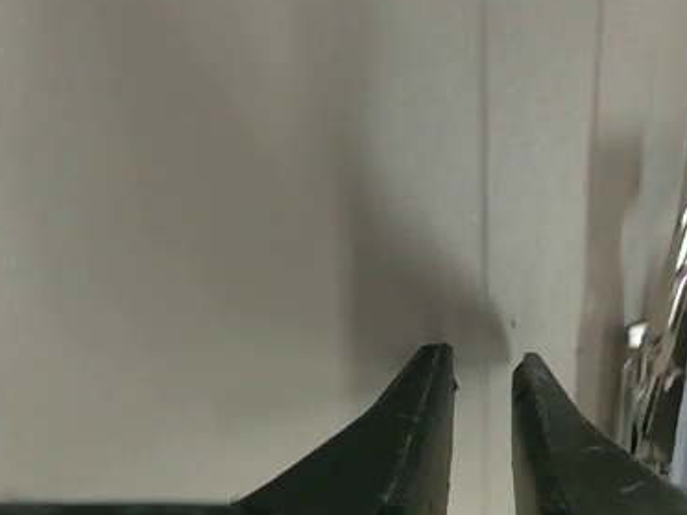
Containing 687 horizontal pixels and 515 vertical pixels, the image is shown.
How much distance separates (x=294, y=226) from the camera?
135 mm

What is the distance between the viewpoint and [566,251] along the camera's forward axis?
0.145m

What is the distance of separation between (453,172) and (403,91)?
16 millimetres

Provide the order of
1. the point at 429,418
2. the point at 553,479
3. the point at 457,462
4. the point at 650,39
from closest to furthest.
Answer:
the point at 553,479, the point at 429,418, the point at 650,39, the point at 457,462

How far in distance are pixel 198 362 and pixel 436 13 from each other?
0.231ft

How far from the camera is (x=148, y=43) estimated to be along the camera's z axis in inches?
4.78

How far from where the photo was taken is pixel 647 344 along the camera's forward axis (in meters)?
0.155

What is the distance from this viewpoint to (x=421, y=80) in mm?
129

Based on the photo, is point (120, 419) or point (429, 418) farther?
point (120, 419)

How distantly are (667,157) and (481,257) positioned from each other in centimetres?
4.0

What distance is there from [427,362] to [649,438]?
60 mm

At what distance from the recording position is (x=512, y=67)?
13.0 centimetres

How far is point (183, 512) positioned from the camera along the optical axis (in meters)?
0.035

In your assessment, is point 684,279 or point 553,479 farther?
point 684,279

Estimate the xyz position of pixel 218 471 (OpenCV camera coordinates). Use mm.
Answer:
(-22, 39, 151)

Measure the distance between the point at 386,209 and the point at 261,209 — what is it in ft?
0.068

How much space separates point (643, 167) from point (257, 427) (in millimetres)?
85

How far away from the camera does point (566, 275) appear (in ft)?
0.481

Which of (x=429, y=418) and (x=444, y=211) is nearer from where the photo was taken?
(x=429, y=418)

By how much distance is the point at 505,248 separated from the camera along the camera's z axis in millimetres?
142

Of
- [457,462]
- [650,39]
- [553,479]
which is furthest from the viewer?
[457,462]

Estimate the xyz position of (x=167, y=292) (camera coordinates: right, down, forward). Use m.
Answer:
(-0.028, 0.006, 0.136)

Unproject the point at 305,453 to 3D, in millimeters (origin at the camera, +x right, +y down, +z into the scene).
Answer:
(-7, 37, 152)
